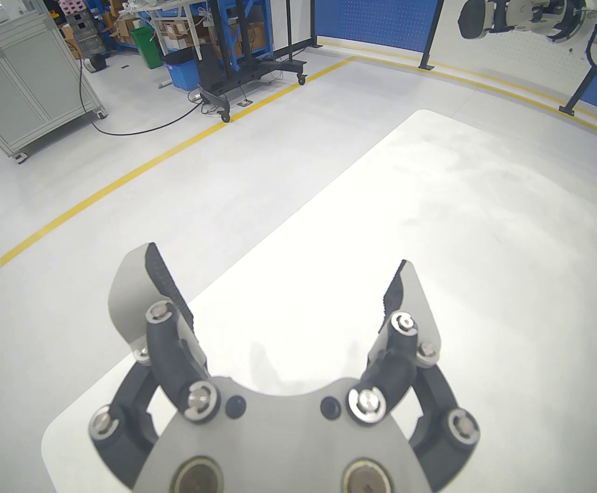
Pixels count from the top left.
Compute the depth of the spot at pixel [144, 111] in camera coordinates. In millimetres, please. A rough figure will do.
2168 mm

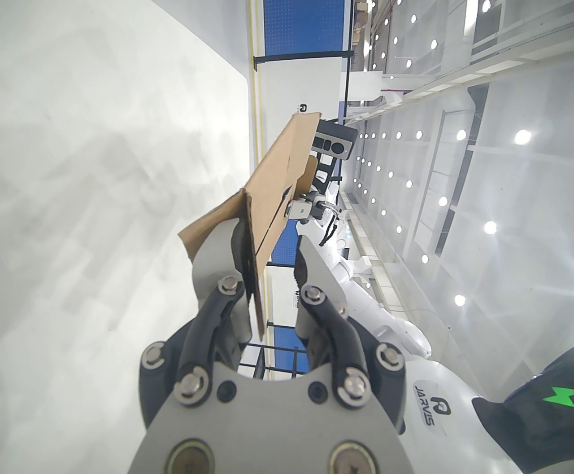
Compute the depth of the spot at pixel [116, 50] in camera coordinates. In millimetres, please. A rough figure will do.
199 mm

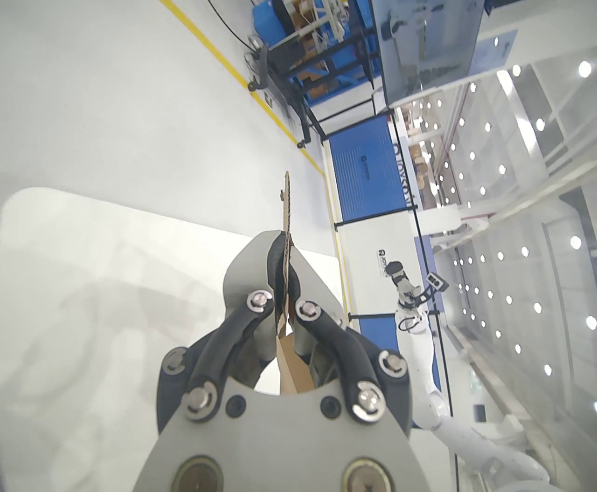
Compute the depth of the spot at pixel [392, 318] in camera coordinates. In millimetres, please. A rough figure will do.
3025 mm

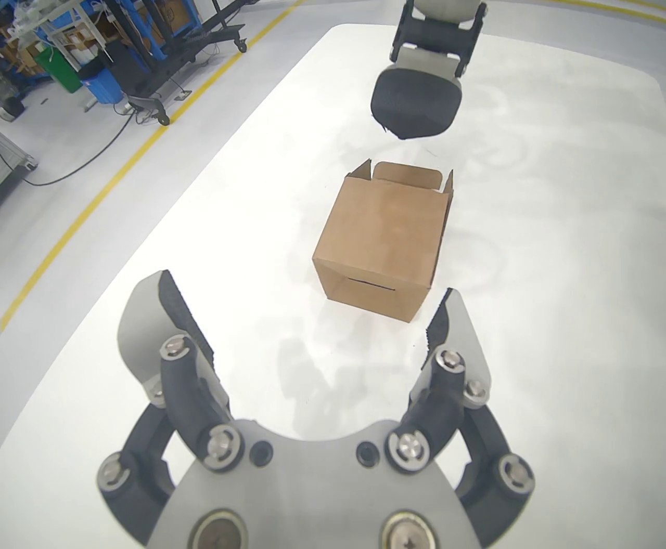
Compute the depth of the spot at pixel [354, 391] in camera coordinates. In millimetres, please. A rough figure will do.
205 mm

